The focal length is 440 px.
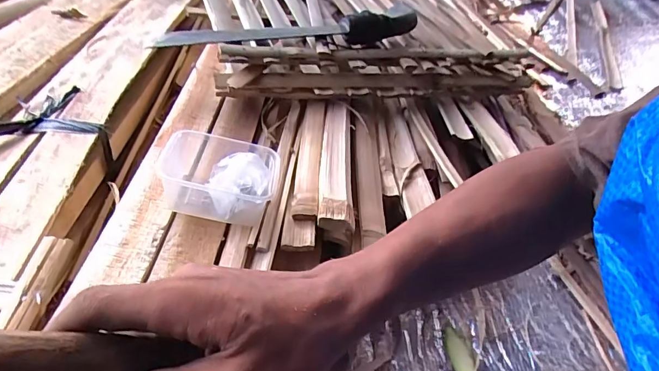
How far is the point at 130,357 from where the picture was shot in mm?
182

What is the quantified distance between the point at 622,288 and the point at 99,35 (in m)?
0.702

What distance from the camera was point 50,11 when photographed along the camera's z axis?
24.61 inches

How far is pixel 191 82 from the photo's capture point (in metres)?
0.559

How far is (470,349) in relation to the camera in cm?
49.5

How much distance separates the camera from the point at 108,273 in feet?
1.149

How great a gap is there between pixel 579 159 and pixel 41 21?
0.703 meters

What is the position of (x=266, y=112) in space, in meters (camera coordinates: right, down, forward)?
(-0.084, -0.097, 0.580)

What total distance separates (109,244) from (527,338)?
0.457 meters

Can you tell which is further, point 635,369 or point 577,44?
point 577,44

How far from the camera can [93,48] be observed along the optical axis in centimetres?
60.0

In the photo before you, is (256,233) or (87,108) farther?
(87,108)

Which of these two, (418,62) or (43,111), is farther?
(418,62)

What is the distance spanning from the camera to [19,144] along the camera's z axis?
431mm

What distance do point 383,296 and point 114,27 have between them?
2.124ft

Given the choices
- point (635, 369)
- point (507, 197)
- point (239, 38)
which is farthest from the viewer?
point (239, 38)

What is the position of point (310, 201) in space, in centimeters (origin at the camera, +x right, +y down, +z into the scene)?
(-2.0, 1.6, 44.5)

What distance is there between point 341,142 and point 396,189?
3.39 inches

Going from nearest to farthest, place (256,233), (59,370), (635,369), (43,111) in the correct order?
1. (59,370)
2. (635,369)
3. (256,233)
4. (43,111)

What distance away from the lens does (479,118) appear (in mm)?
632

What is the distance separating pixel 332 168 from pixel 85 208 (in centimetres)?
26.6

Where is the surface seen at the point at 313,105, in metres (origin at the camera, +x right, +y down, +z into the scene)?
(-0.021, -0.104, 0.562)

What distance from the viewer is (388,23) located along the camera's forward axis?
2.016ft
